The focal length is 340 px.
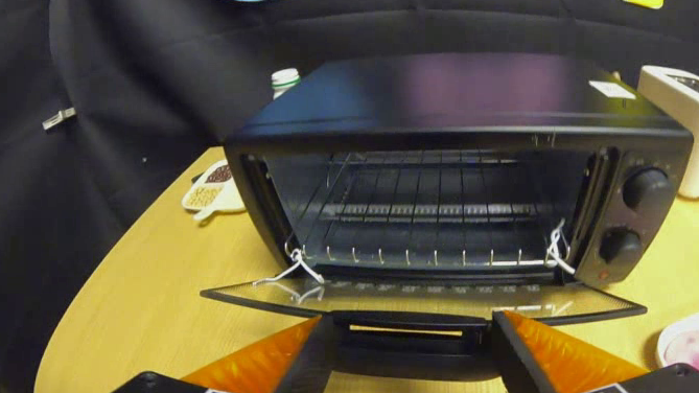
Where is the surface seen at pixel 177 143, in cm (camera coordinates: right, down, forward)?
(-43.5, -14.0, 76.7)

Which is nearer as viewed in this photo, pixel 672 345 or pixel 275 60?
pixel 672 345

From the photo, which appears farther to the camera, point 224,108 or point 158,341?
point 224,108

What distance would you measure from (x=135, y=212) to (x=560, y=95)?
3.178ft

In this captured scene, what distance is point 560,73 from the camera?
0.24m

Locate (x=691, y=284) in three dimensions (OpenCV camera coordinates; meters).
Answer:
(0.346, 0.117, 0.209)

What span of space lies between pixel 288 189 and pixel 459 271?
6.52 inches

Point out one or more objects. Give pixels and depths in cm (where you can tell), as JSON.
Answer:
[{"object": "black toaster oven", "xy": [460, 106], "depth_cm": 20.6}, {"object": "small packet", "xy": [212, 189], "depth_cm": 55.9}, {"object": "green cap", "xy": [285, 79], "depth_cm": 41.5}, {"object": "wire rack", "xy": [430, 221]}]

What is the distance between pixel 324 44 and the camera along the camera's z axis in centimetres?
63.8

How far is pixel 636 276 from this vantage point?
25.0 cm

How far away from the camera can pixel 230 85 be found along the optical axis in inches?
27.66

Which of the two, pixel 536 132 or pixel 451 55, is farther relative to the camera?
pixel 451 55

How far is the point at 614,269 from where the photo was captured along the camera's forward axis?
23.1 cm

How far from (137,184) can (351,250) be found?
2.416 feet

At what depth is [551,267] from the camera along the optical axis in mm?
255

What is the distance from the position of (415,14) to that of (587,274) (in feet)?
1.99

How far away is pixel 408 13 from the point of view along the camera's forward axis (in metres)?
0.58

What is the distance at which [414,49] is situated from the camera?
0.63 meters
